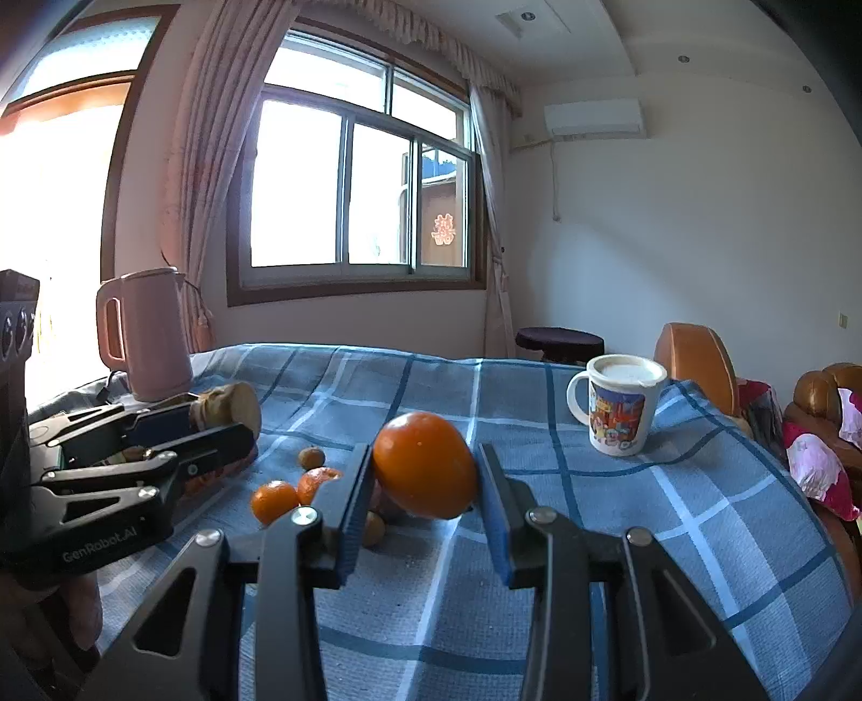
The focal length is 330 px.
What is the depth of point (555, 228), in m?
2.276
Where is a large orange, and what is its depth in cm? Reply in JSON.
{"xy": [423, 461], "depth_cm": 10.3}
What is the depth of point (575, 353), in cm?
192.1
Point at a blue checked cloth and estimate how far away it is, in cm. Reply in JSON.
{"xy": [423, 622], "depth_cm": 14.7}
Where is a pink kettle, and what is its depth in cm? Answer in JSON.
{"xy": [141, 339], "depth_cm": 41.6}
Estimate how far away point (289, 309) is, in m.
1.377
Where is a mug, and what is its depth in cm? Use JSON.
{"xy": [626, 385], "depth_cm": 28.8}
